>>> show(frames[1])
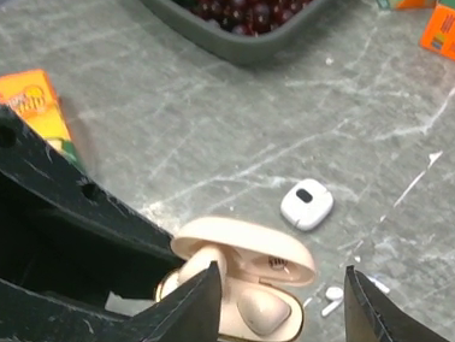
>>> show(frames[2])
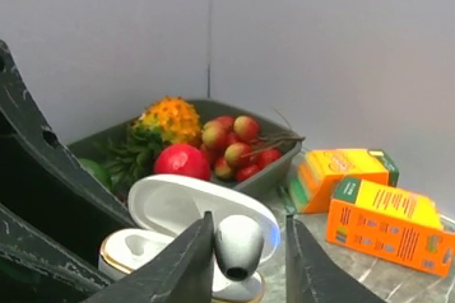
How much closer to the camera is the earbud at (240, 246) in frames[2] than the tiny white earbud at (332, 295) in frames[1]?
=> 34.0 cm
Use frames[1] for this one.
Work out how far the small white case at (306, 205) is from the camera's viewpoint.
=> Around 48.8 cm
